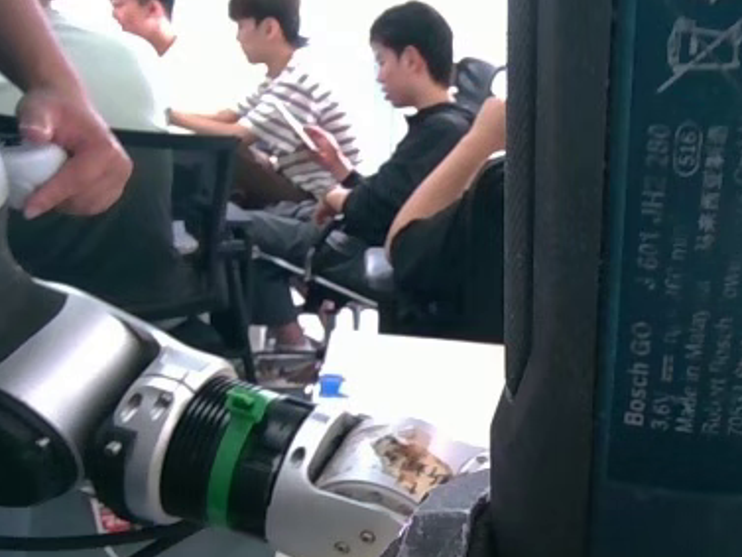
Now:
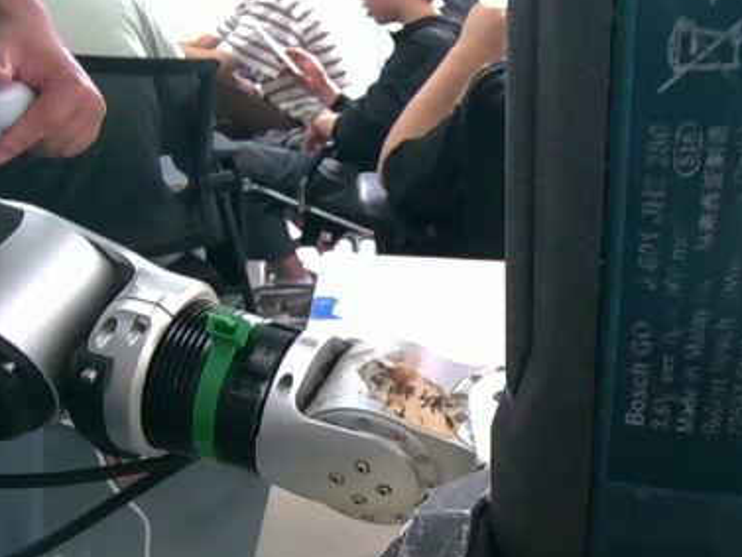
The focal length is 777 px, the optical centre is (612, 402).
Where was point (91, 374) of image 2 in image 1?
[115, 447]
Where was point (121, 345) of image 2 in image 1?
[144, 419]
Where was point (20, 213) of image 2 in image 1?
[63, 297]
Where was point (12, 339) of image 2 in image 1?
[45, 414]
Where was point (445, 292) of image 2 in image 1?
[449, 374]
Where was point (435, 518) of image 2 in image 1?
on the gripper
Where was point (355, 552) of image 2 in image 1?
out of view
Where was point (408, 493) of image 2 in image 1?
out of view
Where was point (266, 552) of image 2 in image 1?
out of view
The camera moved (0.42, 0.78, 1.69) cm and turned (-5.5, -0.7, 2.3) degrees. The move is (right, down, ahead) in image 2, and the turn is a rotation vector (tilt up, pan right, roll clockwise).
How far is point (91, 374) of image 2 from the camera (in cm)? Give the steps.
In image 1: (115, 447)
Lens distortion: too large to triangulate
Depth ~ 25.8 cm
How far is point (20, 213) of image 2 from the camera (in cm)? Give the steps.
In image 1: (63, 297)
Lens distortion: too large to triangulate
Depth ~ 26.0 cm
